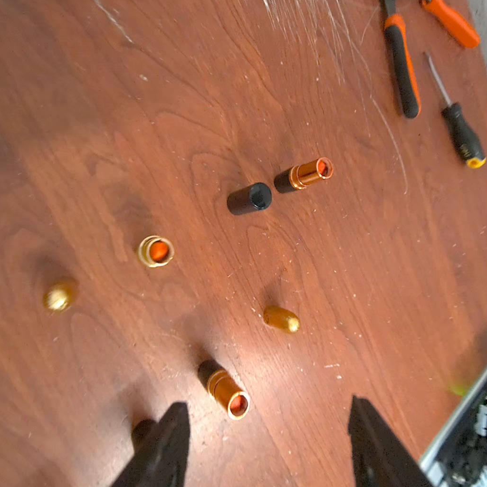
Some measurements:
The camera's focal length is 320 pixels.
### lateral offset of the black cap seen at (247, 200) from the gripper fingers?
1) left by 0.8 inches
2) right by 0.8 inches
1) left by 0.8 inches

### Quick check: fingertips to the black cap seen at (247, 200), along the approach axis, how far?
1) 4.6 inches
2) 3.2 inches
3) 2.3 inches
4) 6.5 inches
4) 6.5 inches

